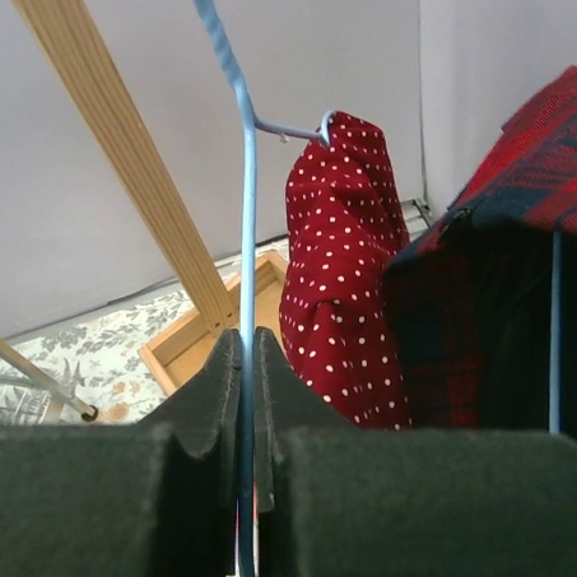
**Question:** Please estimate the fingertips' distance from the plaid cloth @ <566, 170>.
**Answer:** 11.4 centimetres.

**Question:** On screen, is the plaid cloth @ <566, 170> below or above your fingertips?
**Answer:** Above.

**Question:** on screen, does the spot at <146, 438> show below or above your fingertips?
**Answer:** Below.

